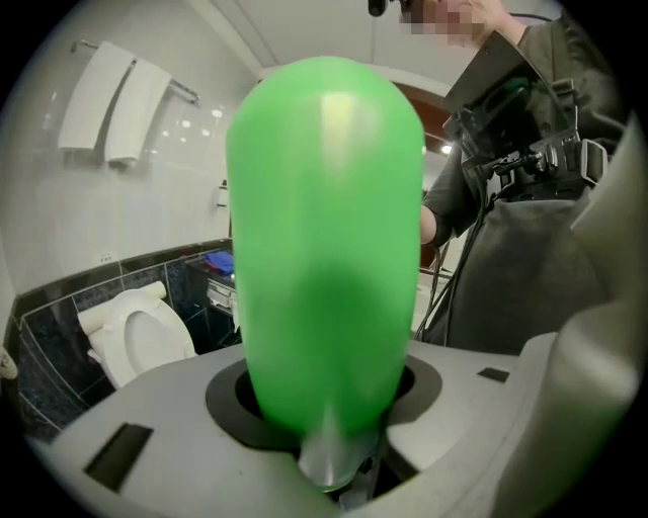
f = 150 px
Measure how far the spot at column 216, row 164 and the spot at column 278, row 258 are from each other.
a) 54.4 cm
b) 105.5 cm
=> b)
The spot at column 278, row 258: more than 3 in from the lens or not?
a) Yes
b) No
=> b)
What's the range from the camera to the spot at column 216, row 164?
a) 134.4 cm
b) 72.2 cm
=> b)
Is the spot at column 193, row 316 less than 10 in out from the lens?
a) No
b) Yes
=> a)
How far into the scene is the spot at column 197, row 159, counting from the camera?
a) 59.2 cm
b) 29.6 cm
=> a)
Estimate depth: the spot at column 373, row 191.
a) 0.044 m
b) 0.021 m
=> a)
